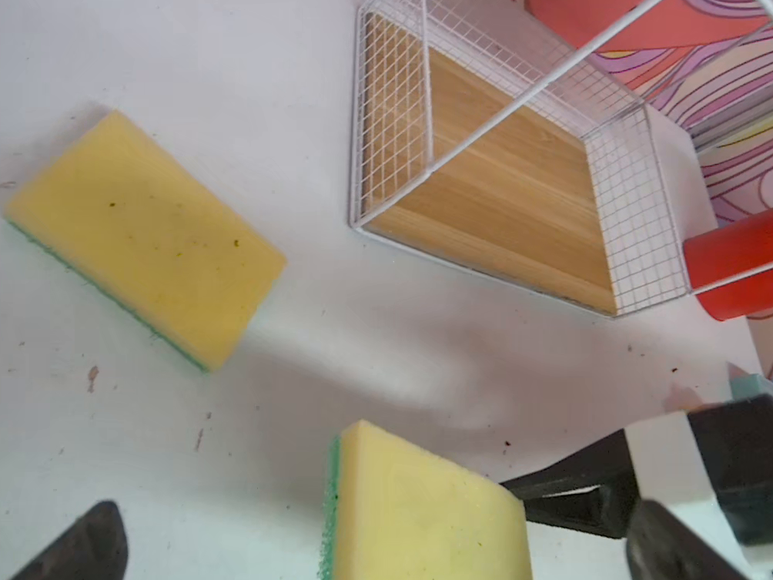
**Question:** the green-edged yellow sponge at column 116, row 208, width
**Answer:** 6.8 centimetres

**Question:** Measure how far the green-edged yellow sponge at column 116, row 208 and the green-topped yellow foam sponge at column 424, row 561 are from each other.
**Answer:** 19.7 centimetres

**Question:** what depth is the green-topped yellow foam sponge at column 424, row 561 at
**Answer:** 19.2 centimetres

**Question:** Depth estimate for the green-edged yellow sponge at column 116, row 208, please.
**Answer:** 24.5 centimetres

